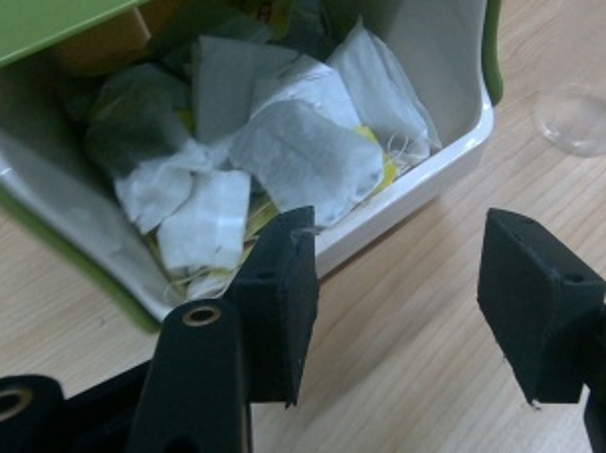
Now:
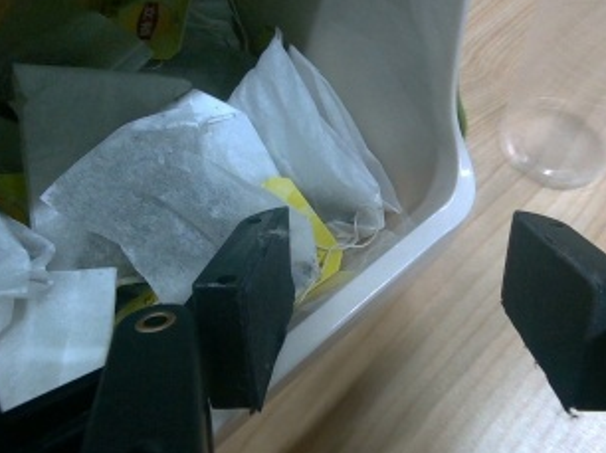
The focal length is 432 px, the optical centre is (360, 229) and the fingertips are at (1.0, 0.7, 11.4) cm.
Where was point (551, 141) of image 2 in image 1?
[578, 119]
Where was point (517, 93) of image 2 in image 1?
[550, 80]
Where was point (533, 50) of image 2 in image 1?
[562, 42]
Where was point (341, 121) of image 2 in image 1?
[401, 80]
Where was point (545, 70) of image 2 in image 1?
[576, 61]
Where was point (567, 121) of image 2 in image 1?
[593, 103]
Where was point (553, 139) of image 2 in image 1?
[580, 118]
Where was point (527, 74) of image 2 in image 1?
[558, 62]
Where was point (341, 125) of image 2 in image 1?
[401, 83]
